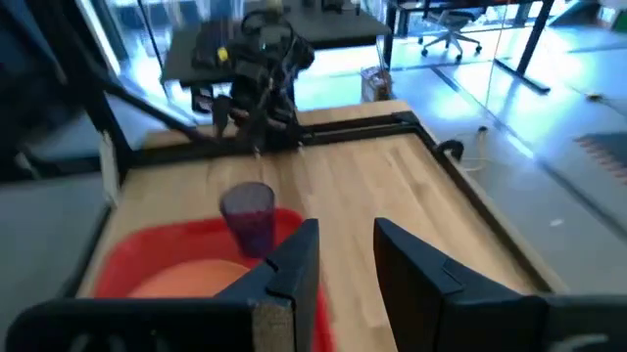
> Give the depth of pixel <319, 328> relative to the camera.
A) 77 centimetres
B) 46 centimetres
B)
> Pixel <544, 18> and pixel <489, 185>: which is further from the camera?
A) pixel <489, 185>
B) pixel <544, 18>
B)
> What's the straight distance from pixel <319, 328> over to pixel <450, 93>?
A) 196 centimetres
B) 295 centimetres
B)
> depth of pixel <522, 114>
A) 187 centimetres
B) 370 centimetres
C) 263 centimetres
C)
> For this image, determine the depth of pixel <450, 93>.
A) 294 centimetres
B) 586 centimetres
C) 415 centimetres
A)
